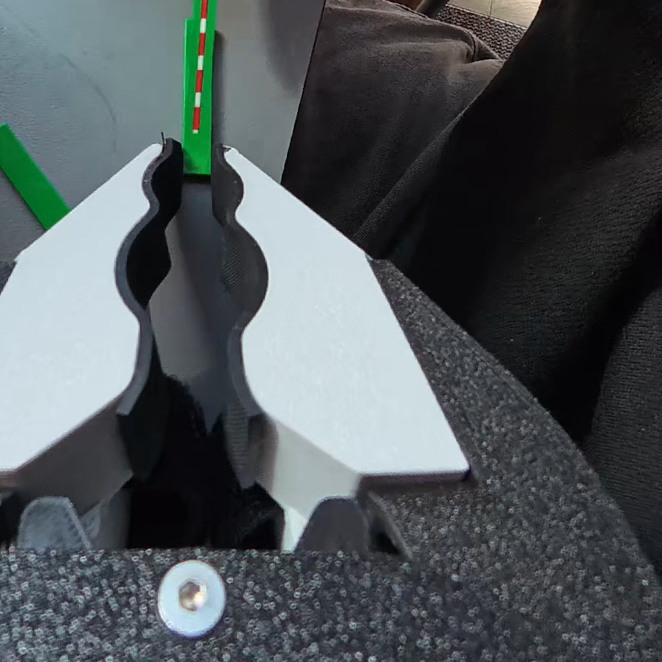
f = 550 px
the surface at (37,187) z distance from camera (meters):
0.125
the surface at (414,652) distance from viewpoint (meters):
0.056
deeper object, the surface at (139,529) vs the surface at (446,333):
surface at (139,529)
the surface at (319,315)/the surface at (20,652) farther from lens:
surface at (319,315)
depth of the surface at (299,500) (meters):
0.079
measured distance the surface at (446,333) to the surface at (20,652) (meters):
0.066
